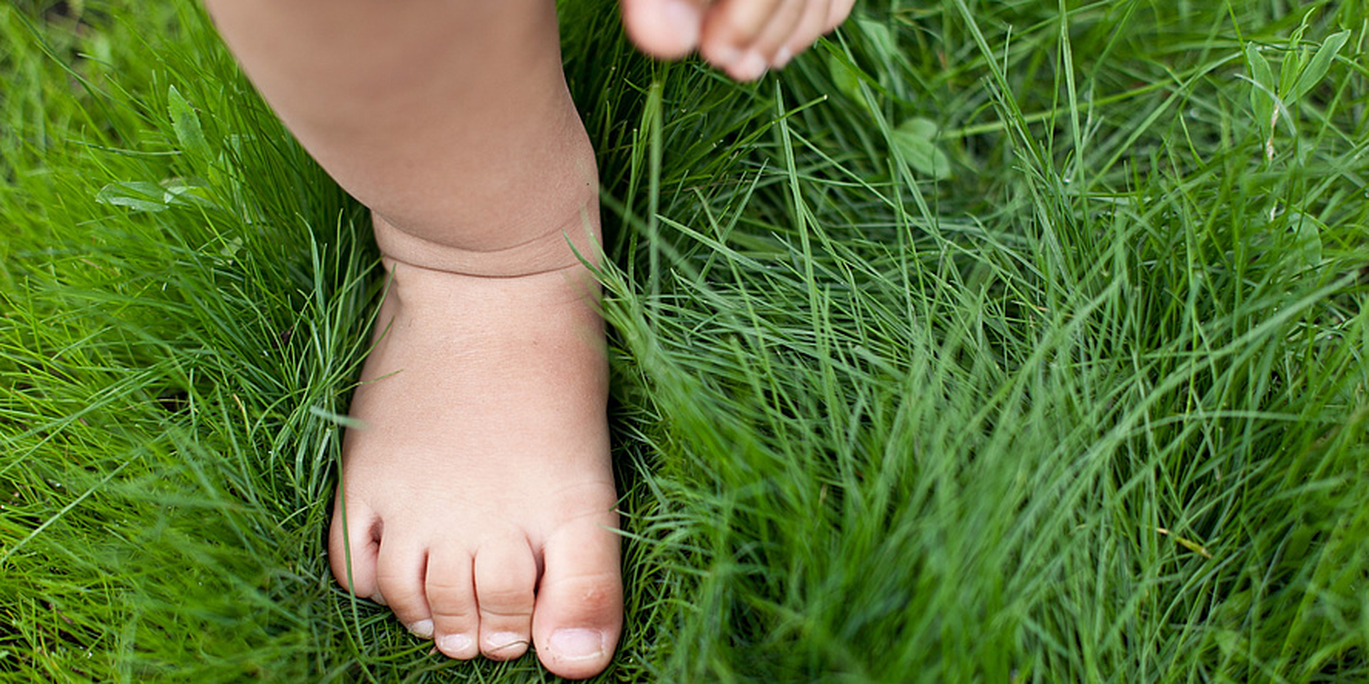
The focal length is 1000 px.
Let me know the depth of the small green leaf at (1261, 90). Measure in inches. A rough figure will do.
approx. 8 in

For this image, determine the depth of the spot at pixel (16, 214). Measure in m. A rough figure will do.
approx. 0.24 m

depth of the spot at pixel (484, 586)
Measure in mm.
approx. 202 mm

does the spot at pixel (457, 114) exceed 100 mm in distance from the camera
yep

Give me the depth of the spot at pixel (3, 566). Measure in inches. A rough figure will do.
approx. 8 in

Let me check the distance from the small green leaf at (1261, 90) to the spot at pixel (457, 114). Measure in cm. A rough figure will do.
approx. 16 cm

